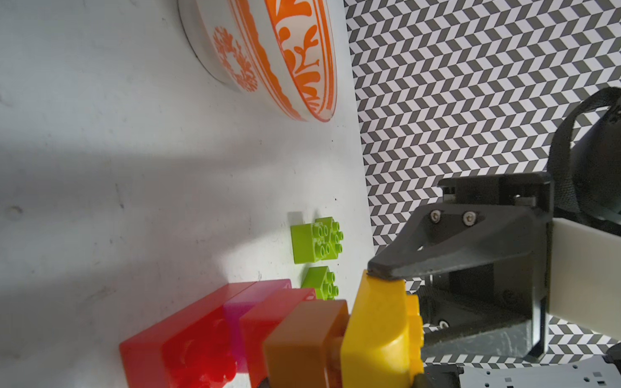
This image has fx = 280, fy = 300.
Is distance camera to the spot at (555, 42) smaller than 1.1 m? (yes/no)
yes
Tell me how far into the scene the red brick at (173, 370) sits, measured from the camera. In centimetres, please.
9.8 cm
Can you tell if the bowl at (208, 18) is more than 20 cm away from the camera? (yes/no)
no
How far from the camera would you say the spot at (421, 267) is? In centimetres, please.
11.6 cm
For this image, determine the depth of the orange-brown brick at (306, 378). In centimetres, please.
7.3 cm
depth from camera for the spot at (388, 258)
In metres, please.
0.121 m
